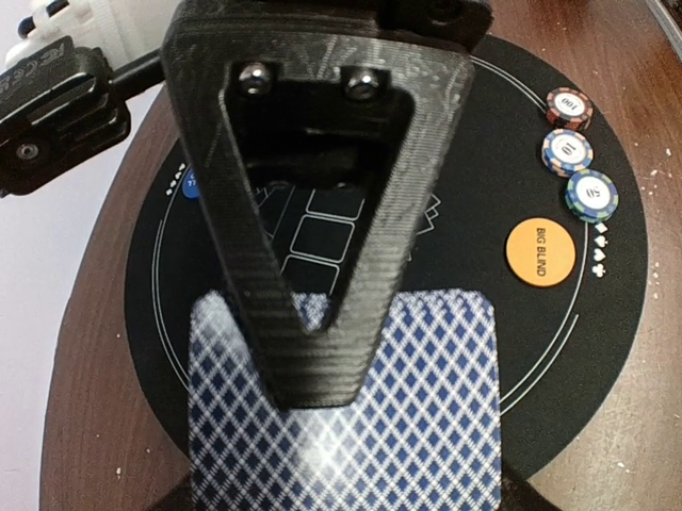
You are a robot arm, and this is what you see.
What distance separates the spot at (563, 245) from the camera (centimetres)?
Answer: 21.4 cm.
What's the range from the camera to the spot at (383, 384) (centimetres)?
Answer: 6.6 cm.
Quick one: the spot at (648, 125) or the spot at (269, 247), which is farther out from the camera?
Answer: The spot at (648, 125).
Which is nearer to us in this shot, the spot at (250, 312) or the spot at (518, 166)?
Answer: The spot at (250, 312).
